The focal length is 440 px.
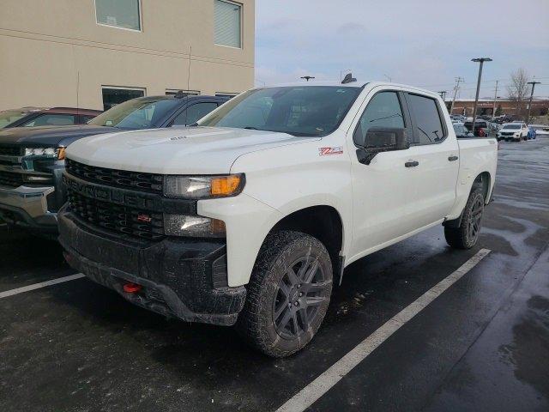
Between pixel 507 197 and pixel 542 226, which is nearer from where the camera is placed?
pixel 542 226

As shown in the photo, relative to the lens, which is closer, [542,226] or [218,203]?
[218,203]

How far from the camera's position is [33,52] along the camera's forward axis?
11.7 m

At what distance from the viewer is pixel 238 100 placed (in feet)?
14.6

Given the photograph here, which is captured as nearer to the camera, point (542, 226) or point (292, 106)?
point (292, 106)

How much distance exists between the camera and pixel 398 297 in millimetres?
4191

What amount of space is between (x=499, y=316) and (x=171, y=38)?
14.0 m

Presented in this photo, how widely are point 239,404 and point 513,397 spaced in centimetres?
166

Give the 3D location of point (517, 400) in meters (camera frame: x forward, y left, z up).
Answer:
(2.68, -1.47, -1.17)

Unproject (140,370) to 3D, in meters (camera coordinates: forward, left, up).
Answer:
(2.87, 0.87, -1.06)

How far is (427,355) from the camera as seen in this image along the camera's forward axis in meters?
3.15

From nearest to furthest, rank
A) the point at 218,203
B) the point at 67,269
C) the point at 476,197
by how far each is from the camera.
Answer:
1. the point at 218,203
2. the point at 67,269
3. the point at 476,197

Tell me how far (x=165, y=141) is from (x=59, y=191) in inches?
70.5

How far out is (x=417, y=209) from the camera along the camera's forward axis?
4199 mm

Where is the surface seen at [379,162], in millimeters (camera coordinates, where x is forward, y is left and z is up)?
(3557, -841, 347)

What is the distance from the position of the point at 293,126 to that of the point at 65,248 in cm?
197

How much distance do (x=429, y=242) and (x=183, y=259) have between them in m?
4.52

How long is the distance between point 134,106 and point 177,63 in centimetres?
977

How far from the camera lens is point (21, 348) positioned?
309 centimetres

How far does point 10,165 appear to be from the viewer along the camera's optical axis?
4426 millimetres

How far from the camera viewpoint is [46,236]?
4457 mm

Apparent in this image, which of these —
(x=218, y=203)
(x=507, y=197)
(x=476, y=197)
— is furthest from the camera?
(x=507, y=197)

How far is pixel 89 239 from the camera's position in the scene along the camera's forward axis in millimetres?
2885
